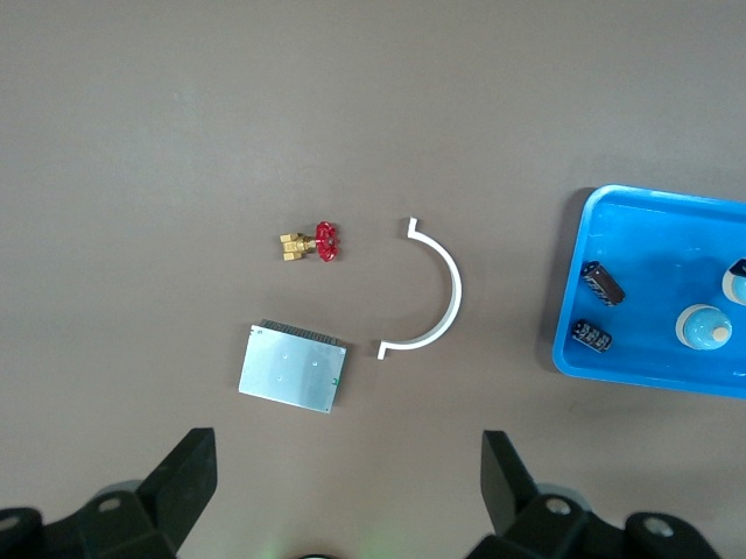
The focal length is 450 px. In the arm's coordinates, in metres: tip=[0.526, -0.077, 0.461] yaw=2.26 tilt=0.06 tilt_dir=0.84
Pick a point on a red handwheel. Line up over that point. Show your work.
Red handwheel: pixel (328, 243)
Where the gripper would land: (366, 280)
Error right in the picture: about -0.046 m
Error up in the picture: about 0.054 m
Picture right, in the arm's axes = (cos(yaw), sin(yaw)) = (cos(2.26), sin(2.26)) = (-0.636, 0.772)
Picture up, in the arm's axes = (-sin(yaw), cos(yaw)) = (-0.772, -0.636)
Move = error right * picture right + error up * picture up = -0.046 * (-0.636, 0.772) + 0.054 * (-0.772, -0.636) = (-0.012, -0.070) m
New position = tip + move = (0.526, -0.077) + (-0.012, -0.070) = (0.514, -0.147) m
Distance to move = sqrt((-0.012)^2 + (-0.070)^2) = 0.071 m
Lined up before moving (within 0.02 m)? 0.071 >= 0.02, so no
